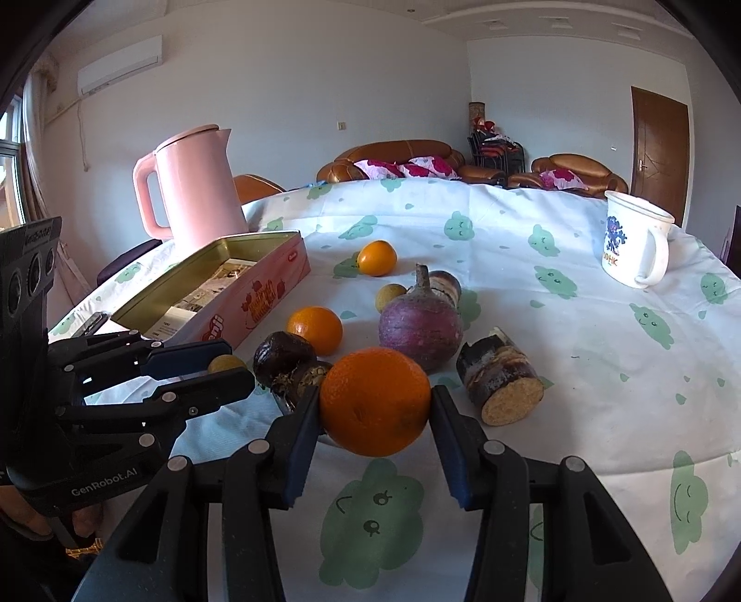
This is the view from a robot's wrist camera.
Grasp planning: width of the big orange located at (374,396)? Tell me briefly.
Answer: I'd put it at 4.2cm.
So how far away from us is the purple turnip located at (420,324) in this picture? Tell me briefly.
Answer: I'd say 15.6cm.
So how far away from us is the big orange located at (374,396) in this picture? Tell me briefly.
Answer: I'd say 9.9cm.
